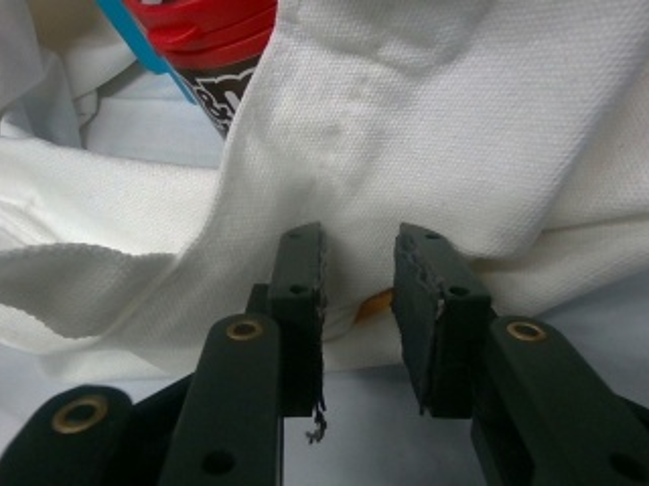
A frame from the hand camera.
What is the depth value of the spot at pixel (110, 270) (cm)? About 7.7 centimetres.
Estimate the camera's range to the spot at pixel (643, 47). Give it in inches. About 2.7 inches.
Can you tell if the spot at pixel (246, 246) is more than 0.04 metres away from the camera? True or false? True.
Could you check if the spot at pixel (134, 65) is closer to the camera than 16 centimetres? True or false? False.
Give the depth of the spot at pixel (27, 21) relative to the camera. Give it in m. About 0.201 metres.
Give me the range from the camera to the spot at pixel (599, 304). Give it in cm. About 10.7 centimetres.
